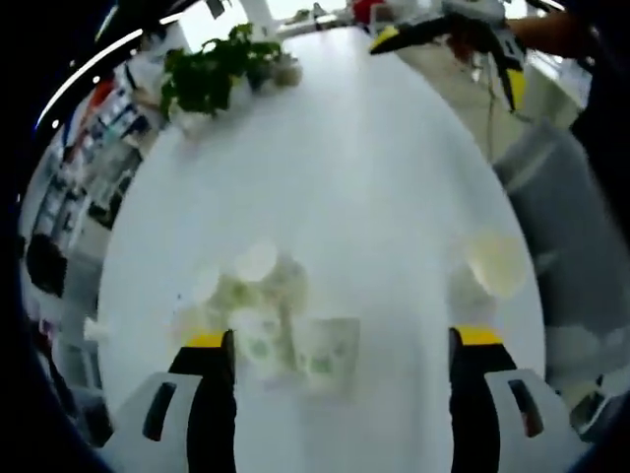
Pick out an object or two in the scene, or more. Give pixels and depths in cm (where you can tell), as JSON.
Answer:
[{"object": "white table", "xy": [375, 177], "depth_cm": 31.9}, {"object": "potted green plant", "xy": [212, 74]}]

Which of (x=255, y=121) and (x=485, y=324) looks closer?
(x=485, y=324)

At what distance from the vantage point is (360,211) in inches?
11.76

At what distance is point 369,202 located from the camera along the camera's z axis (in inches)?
11.89

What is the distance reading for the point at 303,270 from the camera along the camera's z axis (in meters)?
0.277

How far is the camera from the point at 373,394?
0.654 ft

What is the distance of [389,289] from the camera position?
0.817 feet

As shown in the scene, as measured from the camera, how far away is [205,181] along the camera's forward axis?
1.302 feet

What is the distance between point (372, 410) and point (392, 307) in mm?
135

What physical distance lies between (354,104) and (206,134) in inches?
18.26

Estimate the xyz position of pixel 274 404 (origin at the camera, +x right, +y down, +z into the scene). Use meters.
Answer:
(-0.082, 0.215, 0.206)

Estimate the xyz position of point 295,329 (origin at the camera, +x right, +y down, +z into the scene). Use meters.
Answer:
(-0.040, 0.086, 0.191)

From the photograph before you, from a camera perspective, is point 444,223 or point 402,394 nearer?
point 402,394

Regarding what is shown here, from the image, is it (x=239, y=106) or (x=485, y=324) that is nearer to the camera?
(x=485, y=324)

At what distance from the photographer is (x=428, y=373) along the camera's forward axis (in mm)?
198

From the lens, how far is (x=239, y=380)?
0.735 feet

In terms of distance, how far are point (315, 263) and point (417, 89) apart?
0.525 metres

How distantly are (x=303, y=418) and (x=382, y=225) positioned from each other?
0.931ft
